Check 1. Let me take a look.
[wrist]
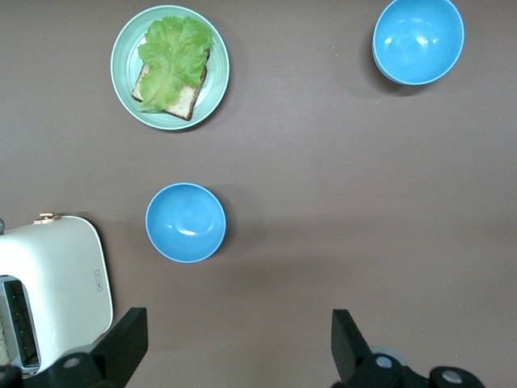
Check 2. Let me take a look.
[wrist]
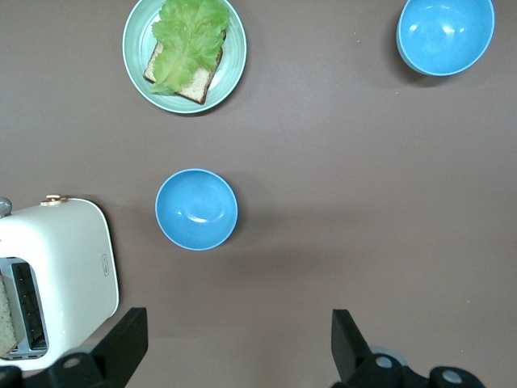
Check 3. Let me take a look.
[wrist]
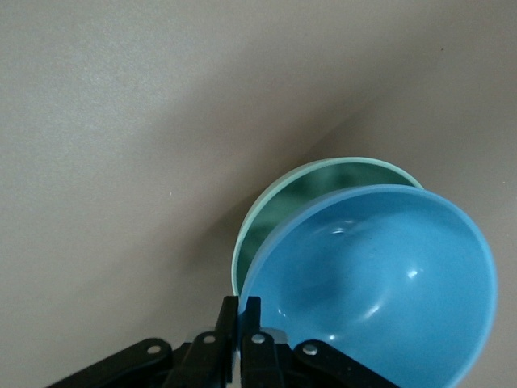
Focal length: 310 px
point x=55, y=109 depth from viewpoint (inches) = 7.5
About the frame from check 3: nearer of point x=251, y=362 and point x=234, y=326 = point x=251, y=362
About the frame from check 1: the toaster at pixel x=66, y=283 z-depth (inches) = 18.3
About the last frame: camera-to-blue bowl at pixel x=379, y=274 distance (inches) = 7.0
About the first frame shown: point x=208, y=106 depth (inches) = 20.9
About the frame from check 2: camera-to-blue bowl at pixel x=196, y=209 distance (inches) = 21.6
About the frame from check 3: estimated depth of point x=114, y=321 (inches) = 9.4
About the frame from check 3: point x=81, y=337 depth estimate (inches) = 9.3
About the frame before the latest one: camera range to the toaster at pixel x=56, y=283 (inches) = 16.6
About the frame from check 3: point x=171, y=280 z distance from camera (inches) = 9.3
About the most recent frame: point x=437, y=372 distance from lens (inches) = 6.2
